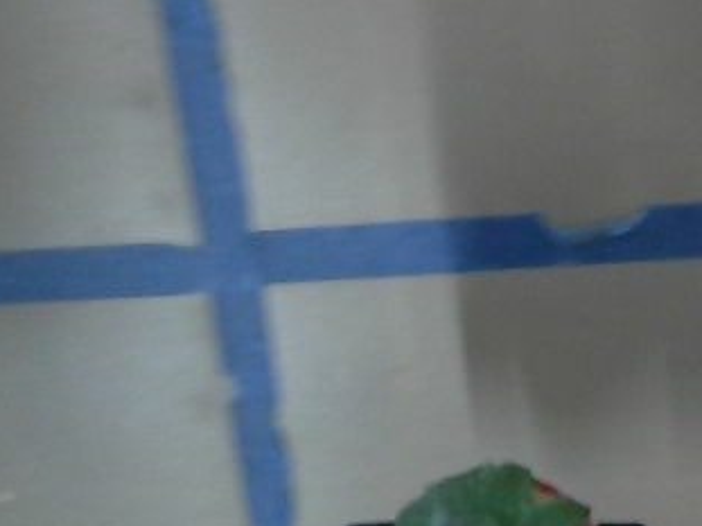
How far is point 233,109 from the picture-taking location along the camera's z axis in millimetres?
173

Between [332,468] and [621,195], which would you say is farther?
[332,468]

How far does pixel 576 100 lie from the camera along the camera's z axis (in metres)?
0.17

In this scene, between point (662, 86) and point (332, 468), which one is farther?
point (332, 468)

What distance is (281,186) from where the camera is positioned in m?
0.18

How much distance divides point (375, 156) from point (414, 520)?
0.200 ft

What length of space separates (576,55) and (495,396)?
61 mm

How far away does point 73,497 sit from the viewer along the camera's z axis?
202 mm

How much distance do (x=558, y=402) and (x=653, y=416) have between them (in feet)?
0.06

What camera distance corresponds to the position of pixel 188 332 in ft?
0.61

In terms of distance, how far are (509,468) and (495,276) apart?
4.4 cm

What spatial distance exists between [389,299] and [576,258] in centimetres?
3.3

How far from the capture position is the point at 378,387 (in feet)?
0.61

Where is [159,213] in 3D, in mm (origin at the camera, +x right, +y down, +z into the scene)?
(-32, -9, 181)

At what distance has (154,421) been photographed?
0.19 metres

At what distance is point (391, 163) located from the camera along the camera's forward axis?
17.3cm

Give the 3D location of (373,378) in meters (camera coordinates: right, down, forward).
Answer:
(0.004, 0.020, 0.187)

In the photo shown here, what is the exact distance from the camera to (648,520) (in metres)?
0.19

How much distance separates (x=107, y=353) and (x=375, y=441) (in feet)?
0.17

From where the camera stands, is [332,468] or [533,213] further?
[332,468]

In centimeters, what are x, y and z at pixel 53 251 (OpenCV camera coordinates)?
(-5.1, -0.2, 18.5)
